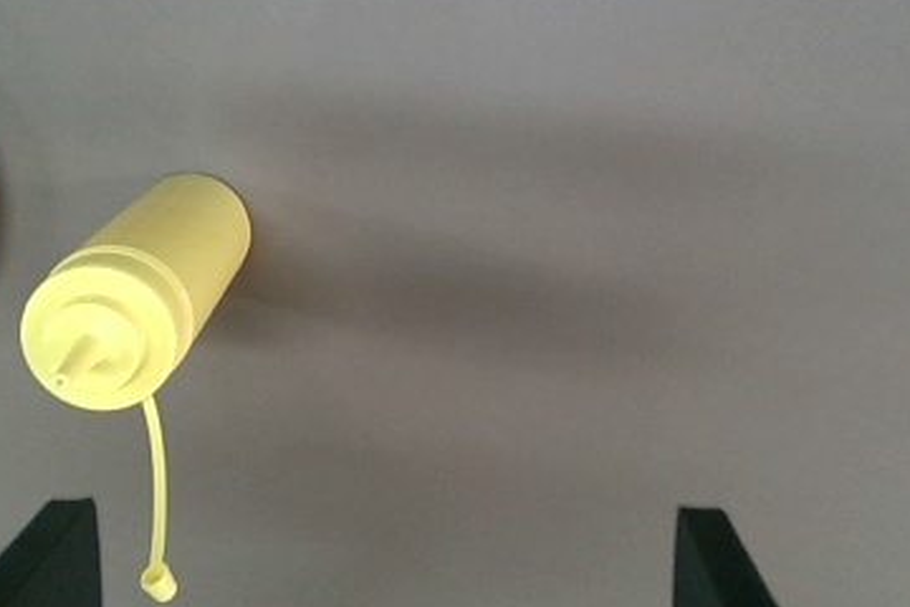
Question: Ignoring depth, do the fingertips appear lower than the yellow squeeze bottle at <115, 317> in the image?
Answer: Yes.

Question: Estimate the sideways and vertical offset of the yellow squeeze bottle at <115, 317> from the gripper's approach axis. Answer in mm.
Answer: Left: 121 mm, down: 22 mm.

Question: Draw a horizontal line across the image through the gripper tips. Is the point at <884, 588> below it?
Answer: Yes.

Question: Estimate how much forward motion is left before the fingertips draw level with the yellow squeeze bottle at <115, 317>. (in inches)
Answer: 8.5 in.

